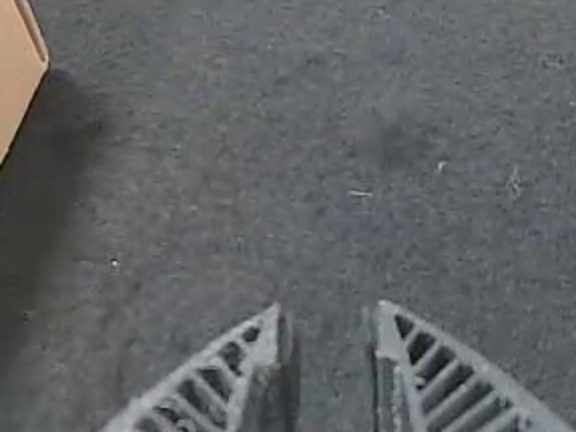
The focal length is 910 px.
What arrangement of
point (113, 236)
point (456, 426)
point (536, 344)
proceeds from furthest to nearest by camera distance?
1. point (113, 236)
2. point (536, 344)
3. point (456, 426)

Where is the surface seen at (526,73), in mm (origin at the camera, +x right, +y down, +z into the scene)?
(74, -44, 275)

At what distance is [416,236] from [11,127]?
124 mm

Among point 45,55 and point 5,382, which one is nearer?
point 5,382

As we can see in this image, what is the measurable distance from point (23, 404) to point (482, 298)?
0.380ft

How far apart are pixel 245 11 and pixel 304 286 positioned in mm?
113

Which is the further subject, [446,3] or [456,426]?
[446,3]

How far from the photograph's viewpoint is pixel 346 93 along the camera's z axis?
27.9 centimetres

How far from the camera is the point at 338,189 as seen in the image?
256 mm

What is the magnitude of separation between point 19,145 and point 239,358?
0.581 ft

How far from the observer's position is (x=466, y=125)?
0.265m

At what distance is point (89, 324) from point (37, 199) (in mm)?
48

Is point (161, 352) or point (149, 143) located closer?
point (161, 352)

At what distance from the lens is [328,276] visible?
0.239 meters

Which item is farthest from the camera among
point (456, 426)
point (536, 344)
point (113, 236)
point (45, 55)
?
point (45, 55)

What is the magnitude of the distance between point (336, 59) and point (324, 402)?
0.389ft

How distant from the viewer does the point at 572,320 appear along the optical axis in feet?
0.725

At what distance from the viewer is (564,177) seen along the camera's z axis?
24.8 cm

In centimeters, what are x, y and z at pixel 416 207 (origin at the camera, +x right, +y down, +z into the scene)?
(3.5, -0.2, 24.8)

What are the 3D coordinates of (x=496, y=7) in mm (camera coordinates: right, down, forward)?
(69, -69, 295)

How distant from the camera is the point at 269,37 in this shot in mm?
299

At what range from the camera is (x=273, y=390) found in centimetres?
12.1

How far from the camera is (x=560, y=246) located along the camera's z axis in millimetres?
235
